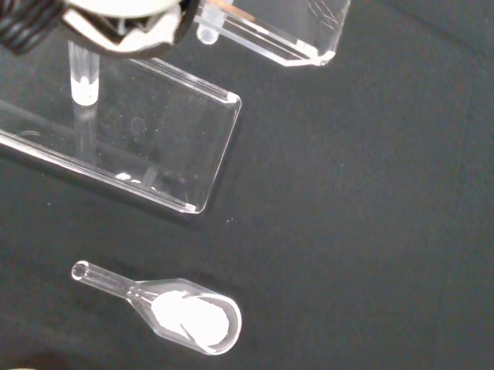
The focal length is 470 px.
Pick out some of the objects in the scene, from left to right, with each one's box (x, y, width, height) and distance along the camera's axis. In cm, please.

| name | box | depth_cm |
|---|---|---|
| clear plastic tray | [0, 35, 241, 179] | 32.7 |
| clear test tube | [68, 42, 32, 64] | 27.2 |
| clear glass scoop | [72, 261, 170, 94] | 29.0 |
| white powder | [151, 291, 78, 55] | 29.3 |
| clear plastic tray | [195, 0, 155, 66] | 15.5 |

